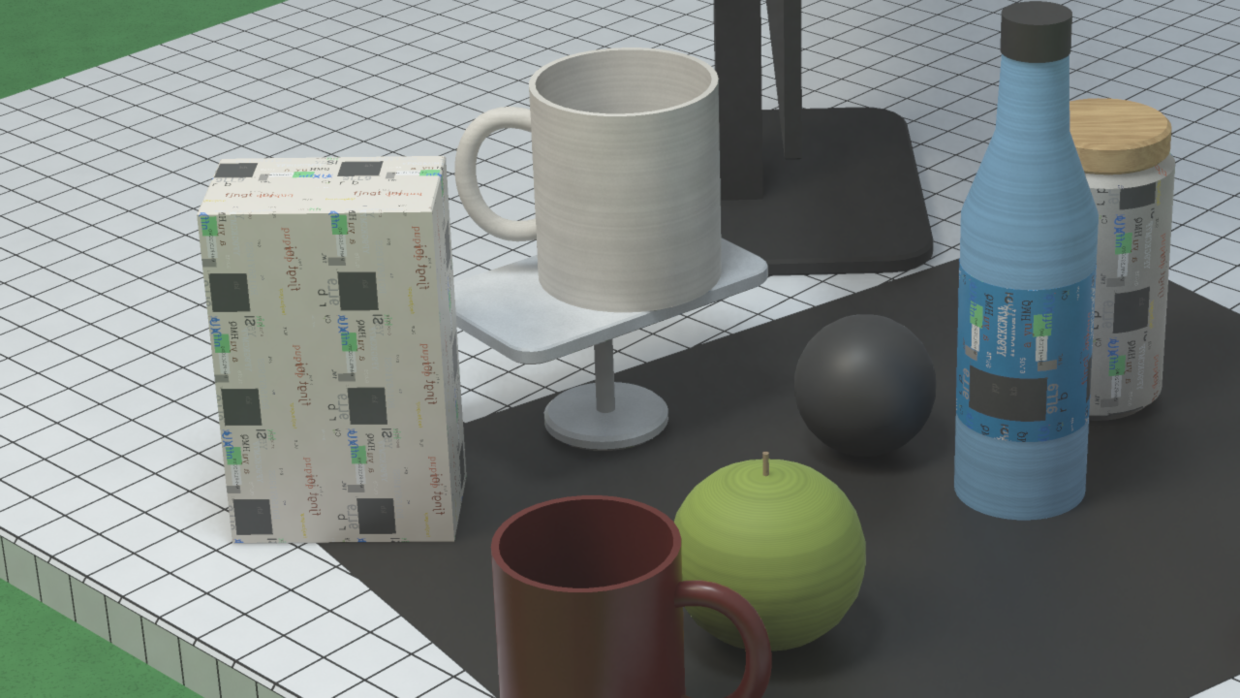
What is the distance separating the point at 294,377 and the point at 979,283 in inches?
11.95

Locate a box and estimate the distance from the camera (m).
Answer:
[335,348], 1.222 m

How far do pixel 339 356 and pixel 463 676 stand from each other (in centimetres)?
15.6

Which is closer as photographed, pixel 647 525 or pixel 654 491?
pixel 647 525

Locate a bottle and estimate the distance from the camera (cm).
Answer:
(1027, 288), 121.4 cm

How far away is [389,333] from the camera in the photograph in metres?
1.217

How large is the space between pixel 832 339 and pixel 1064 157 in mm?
153

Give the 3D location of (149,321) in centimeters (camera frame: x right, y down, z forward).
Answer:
(-24.9, -1.5, 148.2)

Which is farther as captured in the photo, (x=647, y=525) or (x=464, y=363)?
(x=464, y=363)

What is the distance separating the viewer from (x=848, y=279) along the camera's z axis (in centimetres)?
150.0

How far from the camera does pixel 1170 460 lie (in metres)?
1.310

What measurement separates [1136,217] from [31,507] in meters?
0.531

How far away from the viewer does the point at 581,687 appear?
106.5 centimetres

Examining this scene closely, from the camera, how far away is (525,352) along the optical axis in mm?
1263

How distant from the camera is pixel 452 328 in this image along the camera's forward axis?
1266 millimetres

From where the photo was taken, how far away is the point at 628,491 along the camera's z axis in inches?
51.21

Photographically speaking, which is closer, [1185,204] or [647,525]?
[647,525]

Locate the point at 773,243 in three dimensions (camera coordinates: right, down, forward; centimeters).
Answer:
(8.3, -5.7, 152.0)

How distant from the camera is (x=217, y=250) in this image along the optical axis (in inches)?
47.35
